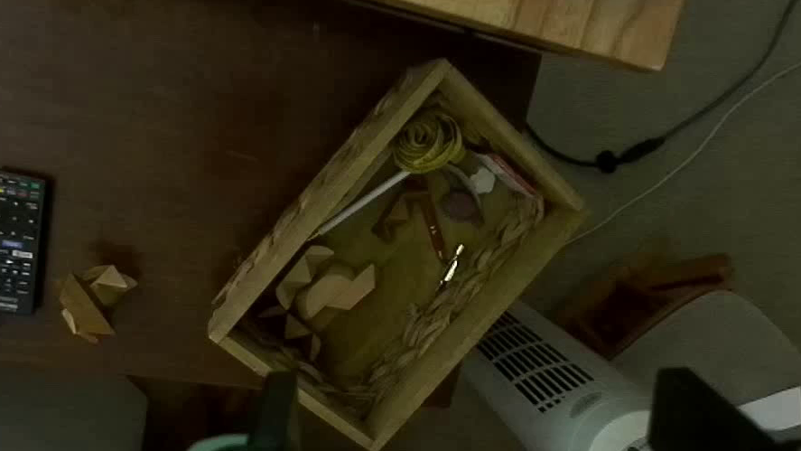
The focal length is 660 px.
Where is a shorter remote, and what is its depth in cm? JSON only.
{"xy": [13, 263], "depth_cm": 60.2}
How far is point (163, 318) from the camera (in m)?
0.653
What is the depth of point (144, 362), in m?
0.664
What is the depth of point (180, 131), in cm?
59.8
